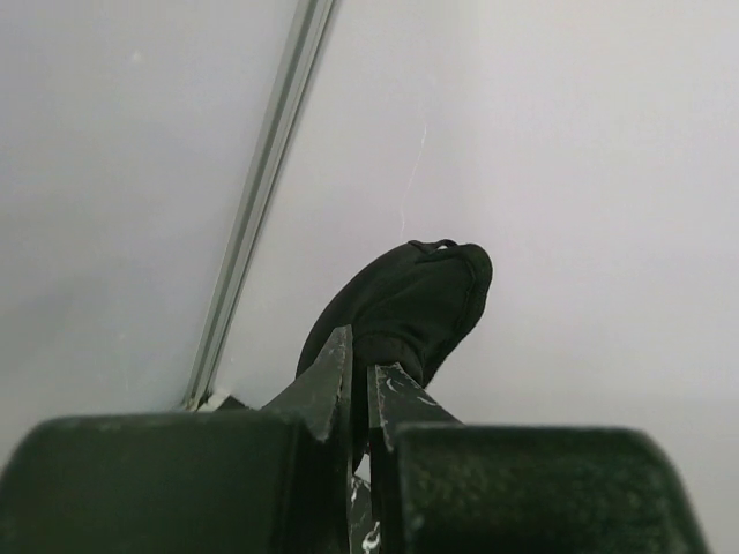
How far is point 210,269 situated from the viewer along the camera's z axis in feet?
2.021

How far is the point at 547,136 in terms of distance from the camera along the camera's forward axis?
1.537ft

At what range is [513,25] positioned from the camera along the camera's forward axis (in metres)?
0.441

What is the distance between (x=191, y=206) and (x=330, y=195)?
0.565 feet

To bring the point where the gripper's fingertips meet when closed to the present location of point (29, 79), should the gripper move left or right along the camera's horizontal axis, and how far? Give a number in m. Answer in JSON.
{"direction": "left", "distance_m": 0.198}

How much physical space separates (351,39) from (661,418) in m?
0.588

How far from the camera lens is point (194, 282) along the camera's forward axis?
23.17 inches

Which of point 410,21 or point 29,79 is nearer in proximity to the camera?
point 29,79

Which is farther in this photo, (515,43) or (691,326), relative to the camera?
(691,326)

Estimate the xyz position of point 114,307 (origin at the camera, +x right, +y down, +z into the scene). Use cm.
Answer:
(-26.2, 2.7, 45.6)

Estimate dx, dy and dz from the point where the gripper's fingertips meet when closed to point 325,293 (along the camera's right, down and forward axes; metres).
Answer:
(-0.064, -0.001, 0.499)

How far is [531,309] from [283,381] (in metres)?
0.427

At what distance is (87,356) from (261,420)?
51.0cm

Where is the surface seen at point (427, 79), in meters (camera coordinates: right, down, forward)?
(0.061, -0.218, 0.483)

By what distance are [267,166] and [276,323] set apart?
0.835ft

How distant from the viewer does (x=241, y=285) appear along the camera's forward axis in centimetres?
69.1

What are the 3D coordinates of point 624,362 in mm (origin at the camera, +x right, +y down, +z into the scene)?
(307, 99, 543)

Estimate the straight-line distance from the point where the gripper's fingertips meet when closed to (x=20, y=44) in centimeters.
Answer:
26.2

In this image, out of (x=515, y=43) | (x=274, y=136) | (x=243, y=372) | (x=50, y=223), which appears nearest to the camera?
(x=50, y=223)

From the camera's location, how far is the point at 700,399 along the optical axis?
533mm

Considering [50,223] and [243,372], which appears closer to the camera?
[50,223]

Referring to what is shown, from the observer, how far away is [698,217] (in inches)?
17.91

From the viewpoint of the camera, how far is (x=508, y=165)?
492 mm

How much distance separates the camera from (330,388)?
95mm

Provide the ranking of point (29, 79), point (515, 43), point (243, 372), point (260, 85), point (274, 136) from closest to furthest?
point (29, 79) < point (515, 43) < point (260, 85) < point (274, 136) < point (243, 372)

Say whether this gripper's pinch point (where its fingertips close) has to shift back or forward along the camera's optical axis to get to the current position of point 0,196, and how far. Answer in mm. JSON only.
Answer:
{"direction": "forward", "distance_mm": 131}

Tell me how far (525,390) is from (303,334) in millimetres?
334
